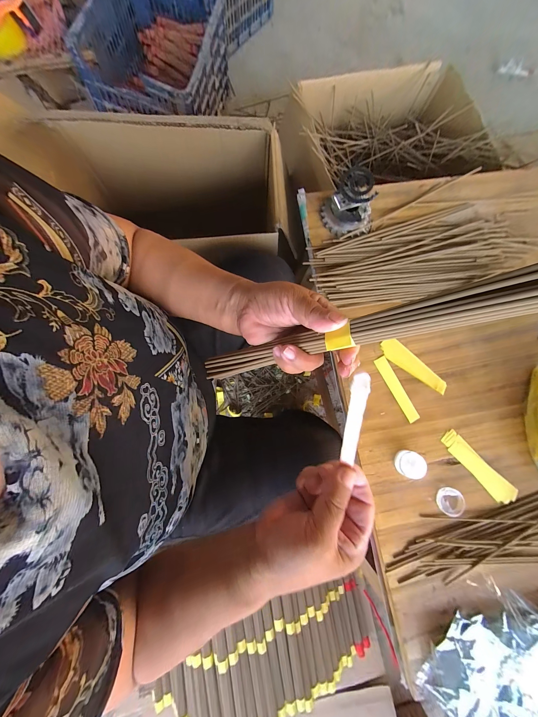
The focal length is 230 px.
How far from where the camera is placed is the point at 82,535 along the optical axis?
138mm

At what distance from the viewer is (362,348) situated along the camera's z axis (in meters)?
0.391

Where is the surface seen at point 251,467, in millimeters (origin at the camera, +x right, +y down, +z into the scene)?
(-26, 170, 362)

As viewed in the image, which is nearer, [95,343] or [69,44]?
[95,343]

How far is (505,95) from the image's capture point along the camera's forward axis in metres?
1.169

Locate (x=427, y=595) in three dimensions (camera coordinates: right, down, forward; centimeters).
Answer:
(22.3, 33.4, 32.8)

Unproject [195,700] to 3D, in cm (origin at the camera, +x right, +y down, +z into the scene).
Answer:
(-17.7, 82.2, 56.0)

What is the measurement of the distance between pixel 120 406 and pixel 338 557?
0.640 feet

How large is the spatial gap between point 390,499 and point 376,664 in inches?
28.85

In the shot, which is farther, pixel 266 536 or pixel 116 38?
pixel 116 38

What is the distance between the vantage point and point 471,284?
395mm

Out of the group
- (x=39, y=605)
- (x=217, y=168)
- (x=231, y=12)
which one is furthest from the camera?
(x=231, y=12)

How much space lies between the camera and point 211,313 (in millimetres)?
250

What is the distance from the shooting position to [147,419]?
197mm

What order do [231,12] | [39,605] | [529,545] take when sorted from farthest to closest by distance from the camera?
[231,12], [529,545], [39,605]

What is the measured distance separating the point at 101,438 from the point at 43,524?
0.056 m

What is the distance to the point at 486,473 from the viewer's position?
36.0 centimetres

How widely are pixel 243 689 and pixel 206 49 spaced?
67.82 inches

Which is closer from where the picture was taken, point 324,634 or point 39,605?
point 39,605

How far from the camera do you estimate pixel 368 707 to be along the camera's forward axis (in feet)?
2.117

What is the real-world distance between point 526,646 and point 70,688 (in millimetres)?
490

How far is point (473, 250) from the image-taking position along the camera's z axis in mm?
415

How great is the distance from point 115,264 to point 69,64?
3.269 feet
